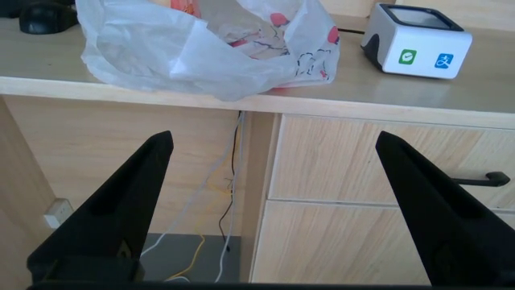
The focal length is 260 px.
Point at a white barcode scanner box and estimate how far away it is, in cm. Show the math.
Location: (415, 43)
Endpoints: (364, 35), (469, 47)
Size in the image = sqrt((469 - 364)^2 + (47 - 35)^2) = 106 px
True size: about 13.4 cm
Distance = focal length * true size / size in the image = 260 * 13.4 / 106 = 32.9 cm
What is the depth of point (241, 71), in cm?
22.2
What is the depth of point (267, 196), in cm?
37.0
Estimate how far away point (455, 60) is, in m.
0.32
